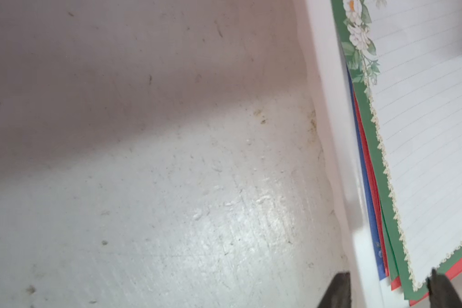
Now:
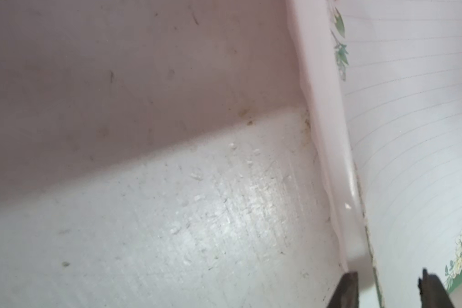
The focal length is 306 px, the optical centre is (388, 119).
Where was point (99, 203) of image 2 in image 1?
[135, 189]
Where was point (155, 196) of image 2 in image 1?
[181, 184]
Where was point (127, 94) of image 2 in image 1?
[162, 95]
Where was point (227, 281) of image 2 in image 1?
[240, 266]
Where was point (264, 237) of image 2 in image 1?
[273, 226]
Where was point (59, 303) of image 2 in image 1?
[97, 278]
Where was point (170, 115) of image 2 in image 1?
[197, 113]
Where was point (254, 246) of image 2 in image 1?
[265, 234]
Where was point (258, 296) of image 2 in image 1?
[268, 283]
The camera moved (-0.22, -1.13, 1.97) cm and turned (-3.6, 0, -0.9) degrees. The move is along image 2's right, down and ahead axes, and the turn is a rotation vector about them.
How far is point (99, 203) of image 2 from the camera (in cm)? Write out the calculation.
Match in image 1: (135, 189)
Lens distortion: small, but non-square pixels can throw off triangulation
Estimated depth ~ 11.4 cm
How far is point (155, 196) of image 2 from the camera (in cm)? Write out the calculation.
Match in image 1: (181, 184)
Lens distortion: small, but non-square pixels can throw off triangulation
Estimated depth ~ 12.3 cm
